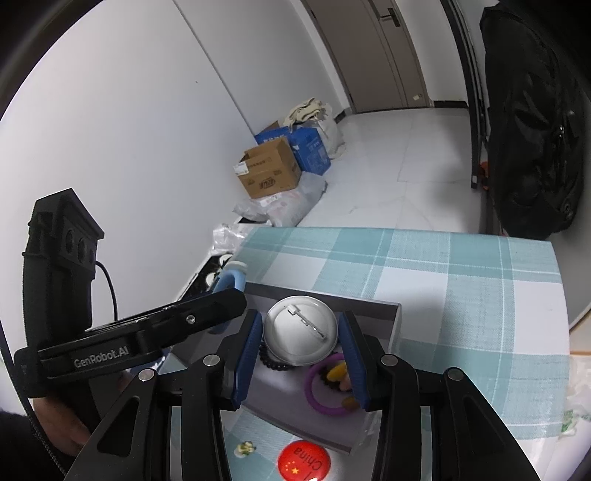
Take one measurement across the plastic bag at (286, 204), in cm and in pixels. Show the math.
True size ≈ 40.7 cm
Edge pixels: (253, 220), (325, 186)
Apparent size = √((325 - 253)² + (220 - 186)²) = 80 px
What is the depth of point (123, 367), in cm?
6.6
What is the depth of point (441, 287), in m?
0.185
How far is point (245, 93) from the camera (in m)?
1.055
